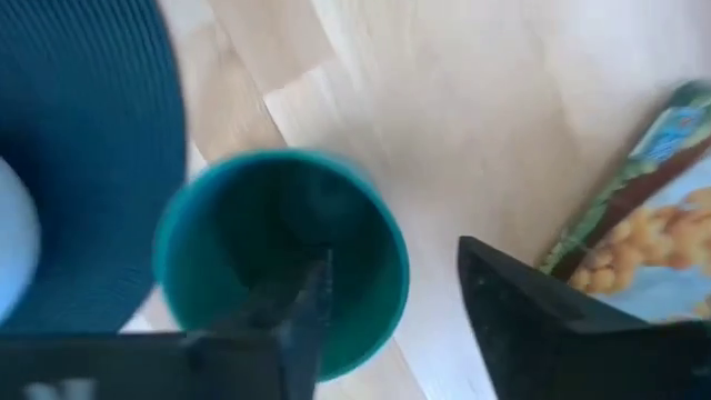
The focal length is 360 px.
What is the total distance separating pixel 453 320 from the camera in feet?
0.726

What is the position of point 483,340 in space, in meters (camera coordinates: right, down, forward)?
(0.031, 0.035, 0.087)

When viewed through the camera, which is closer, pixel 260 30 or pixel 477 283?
pixel 477 283

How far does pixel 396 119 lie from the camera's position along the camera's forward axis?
0.198 metres

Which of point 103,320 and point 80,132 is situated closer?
point 80,132

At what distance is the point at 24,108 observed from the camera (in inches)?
8.06

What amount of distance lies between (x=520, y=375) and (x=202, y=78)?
200 millimetres

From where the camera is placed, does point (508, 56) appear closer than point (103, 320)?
Yes

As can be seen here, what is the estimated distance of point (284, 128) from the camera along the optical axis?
20.3 cm

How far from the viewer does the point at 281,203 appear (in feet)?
0.631

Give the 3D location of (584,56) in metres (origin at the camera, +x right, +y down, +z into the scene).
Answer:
(0.119, -0.073, 0.185)

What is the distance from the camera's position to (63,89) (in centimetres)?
20.1

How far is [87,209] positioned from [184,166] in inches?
2.67

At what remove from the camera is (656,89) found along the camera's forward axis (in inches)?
7.34

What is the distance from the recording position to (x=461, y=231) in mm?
209

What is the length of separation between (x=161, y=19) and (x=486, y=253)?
0.202 m

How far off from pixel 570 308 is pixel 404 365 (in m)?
0.187
